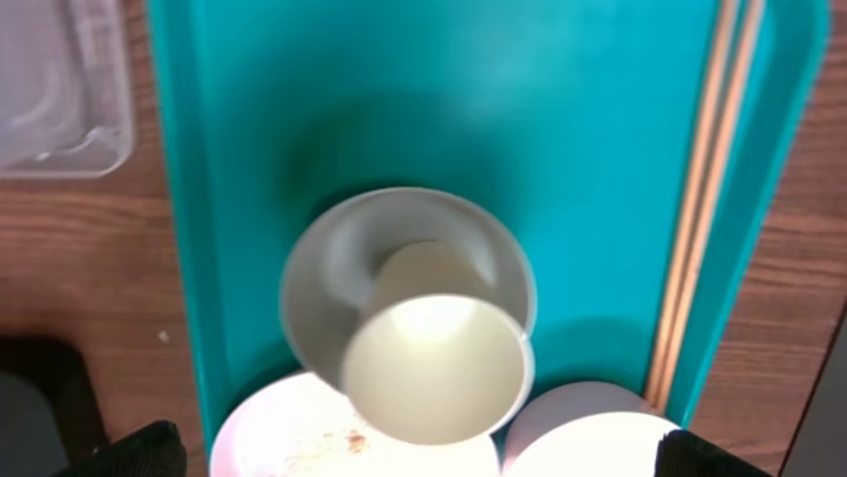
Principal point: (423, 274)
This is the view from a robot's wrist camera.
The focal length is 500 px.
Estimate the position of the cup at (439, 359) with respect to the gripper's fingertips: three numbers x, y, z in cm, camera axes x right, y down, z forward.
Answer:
(0.8, 0.0, 10.5)
